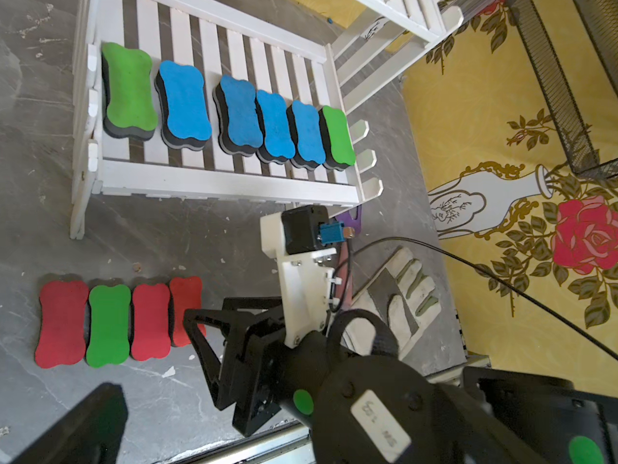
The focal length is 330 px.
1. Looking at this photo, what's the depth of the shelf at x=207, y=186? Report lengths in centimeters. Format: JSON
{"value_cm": 27.1}
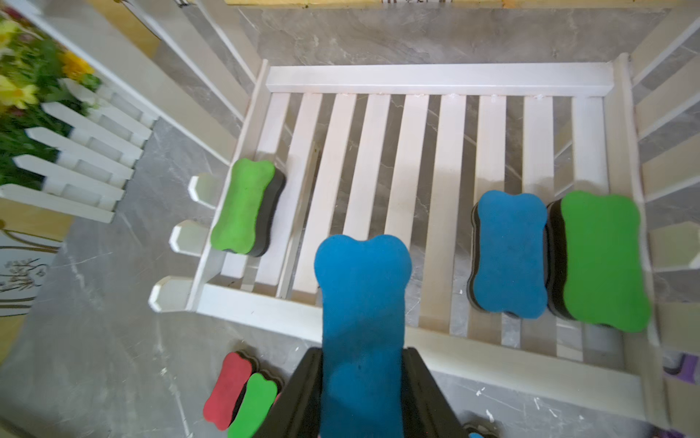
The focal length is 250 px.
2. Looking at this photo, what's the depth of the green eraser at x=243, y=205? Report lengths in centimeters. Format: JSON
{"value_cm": 18.3}
